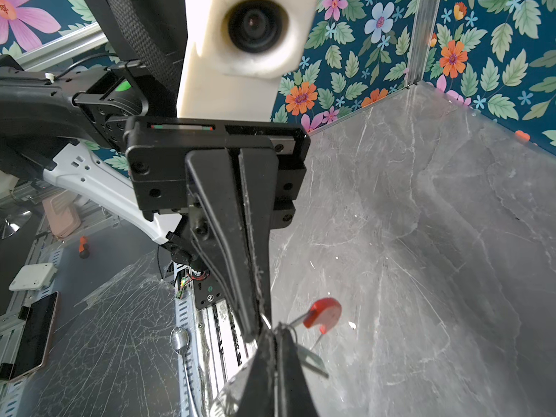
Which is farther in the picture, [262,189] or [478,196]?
[478,196]

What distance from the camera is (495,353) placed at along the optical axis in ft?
1.174

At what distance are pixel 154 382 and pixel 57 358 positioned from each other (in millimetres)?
252

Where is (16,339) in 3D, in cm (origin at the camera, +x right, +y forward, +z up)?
(-60.1, 55.6, -28.1)

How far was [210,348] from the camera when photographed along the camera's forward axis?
0.451 metres

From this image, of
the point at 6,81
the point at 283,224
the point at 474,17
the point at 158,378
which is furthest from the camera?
the point at 474,17

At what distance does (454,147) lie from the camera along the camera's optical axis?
1.898 ft

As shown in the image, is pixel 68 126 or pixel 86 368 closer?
pixel 68 126

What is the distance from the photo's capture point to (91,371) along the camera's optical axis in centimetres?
47.7

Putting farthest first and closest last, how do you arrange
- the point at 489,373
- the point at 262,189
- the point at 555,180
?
the point at 555,180 > the point at 489,373 > the point at 262,189

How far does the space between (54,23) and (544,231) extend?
965 millimetres

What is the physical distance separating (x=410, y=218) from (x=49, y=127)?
577 mm

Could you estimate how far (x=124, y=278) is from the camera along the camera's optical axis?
58.5 centimetres

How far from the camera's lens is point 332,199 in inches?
22.78

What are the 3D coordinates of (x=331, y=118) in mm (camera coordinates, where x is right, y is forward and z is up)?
(182, 813, 286)

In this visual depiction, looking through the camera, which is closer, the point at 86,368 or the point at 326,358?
the point at 326,358

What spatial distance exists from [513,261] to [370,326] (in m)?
0.264

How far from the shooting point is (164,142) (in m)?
0.111

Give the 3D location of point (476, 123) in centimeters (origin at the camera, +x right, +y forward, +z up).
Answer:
(49.5, 60.4, 20.0)

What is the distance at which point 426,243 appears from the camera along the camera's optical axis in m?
0.469

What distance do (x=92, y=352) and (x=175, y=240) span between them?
0.309 meters

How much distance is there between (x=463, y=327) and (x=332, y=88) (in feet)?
2.112

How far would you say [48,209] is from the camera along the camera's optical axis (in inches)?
29.43
